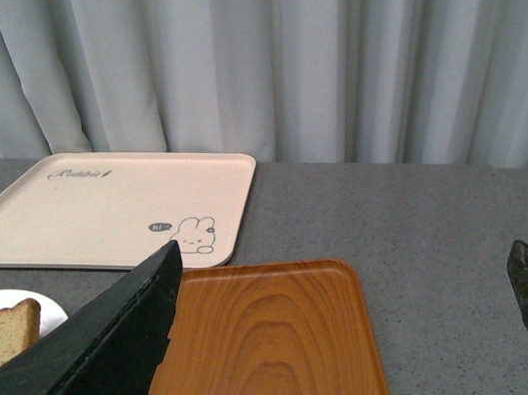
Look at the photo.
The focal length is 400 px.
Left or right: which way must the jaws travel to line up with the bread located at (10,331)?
Left
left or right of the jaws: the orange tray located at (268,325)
Left
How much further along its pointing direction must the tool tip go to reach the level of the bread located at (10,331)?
Approximately 143 mm
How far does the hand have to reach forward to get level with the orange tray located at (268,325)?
Approximately 193 mm
